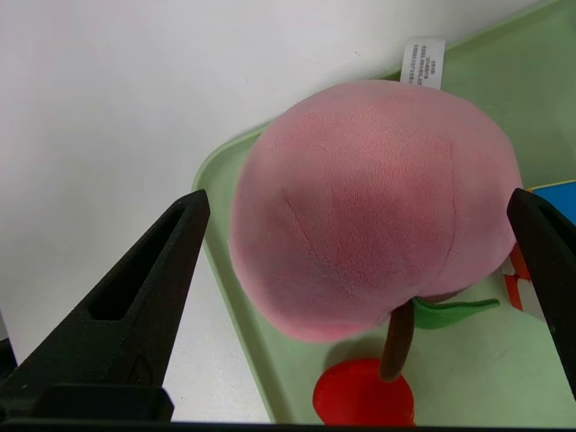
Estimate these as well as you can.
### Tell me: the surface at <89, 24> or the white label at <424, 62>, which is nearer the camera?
white label at <424, 62>

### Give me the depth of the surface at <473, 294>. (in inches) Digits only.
7.7

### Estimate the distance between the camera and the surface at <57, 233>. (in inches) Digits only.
9.7

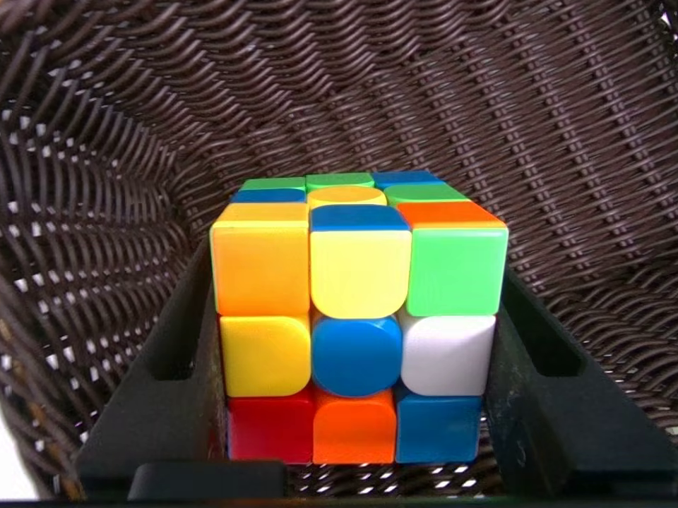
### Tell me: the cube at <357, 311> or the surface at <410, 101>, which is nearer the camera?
cube at <357, 311>

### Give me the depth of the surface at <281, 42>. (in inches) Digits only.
6.5

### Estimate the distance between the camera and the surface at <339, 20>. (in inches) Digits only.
6.6

